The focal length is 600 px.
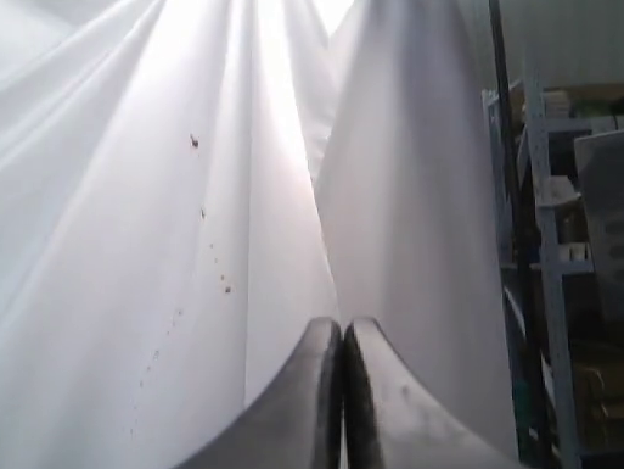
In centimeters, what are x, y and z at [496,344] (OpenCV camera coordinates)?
(25.7, 15.2, 82.8)

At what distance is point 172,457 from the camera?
807 millimetres

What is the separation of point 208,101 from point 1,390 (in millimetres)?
443

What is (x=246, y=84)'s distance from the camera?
0.761 meters

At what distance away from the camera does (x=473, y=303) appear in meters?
0.820

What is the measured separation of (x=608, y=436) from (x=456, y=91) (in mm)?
2067

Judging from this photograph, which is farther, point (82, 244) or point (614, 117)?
point (614, 117)

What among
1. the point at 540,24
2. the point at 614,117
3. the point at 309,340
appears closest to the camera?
the point at 309,340

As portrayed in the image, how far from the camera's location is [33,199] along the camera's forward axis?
0.748 meters

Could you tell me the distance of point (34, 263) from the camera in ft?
2.491

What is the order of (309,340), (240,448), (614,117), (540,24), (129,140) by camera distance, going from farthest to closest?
(540,24)
(614,117)
(129,140)
(309,340)
(240,448)

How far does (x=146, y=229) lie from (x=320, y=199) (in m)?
0.227

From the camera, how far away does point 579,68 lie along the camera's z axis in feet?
7.391

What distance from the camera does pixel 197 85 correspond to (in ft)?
2.532

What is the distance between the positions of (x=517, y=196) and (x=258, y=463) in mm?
2014

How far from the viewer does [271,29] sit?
0.753m

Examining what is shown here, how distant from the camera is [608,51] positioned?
226.2 cm

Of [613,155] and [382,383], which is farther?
[613,155]

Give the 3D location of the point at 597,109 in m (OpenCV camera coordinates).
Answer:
(0.904, -0.396, 1.875)

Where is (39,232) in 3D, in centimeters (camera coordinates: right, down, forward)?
(-33.7, -0.3, 76.3)

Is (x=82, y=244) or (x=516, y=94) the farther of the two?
(x=516, y=94)

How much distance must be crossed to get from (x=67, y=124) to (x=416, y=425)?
0.743m

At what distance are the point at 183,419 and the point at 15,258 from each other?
0.294 meters
